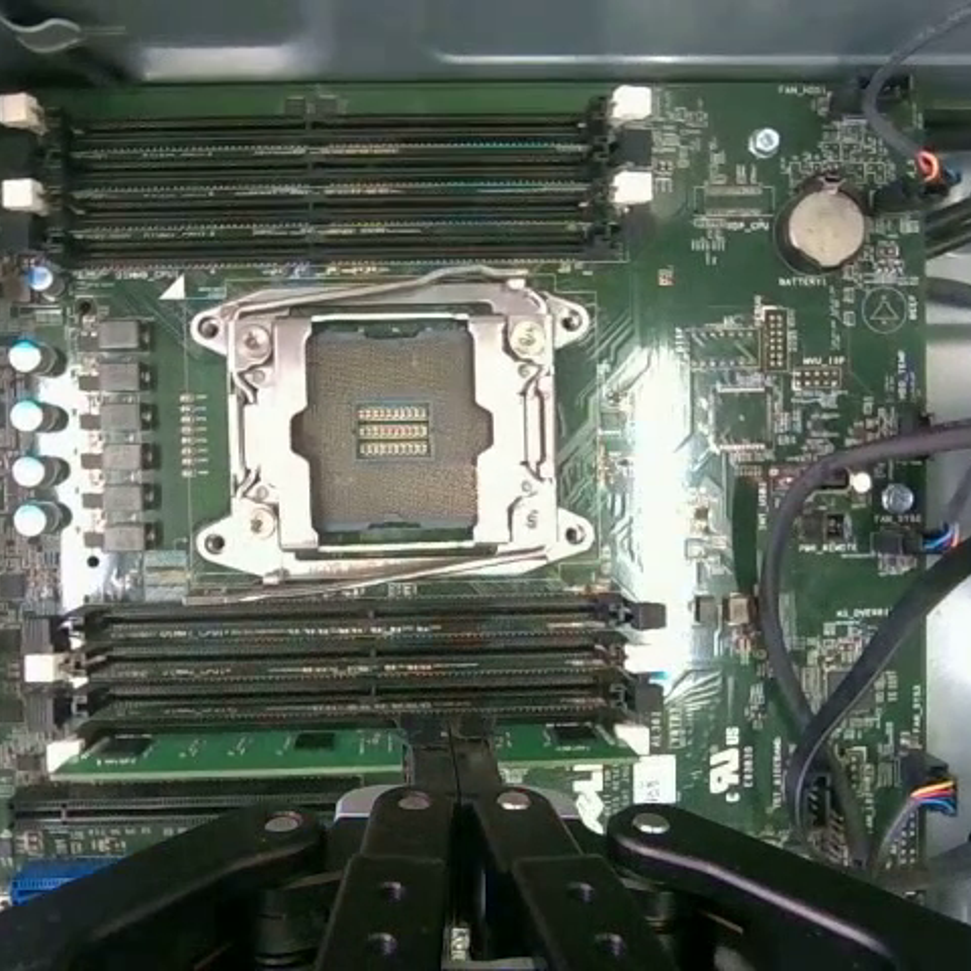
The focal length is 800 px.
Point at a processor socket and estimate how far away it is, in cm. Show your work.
Pixel: (391, 405)
Opposite edges: (230, 429), (555, 420)
Apparent size = √((555 - 230)² + (429 - 420)²) = 325 px
Real size ≈ 8.4 cm
Distance from the camera = focal length · real size / apparent size = 800 · 8.4 / 325 = 20.7 cm
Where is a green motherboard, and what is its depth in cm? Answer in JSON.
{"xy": [729, 363], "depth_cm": 21.1}
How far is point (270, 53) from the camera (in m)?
0.201
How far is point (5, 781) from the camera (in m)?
0.211
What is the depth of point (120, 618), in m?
0.207
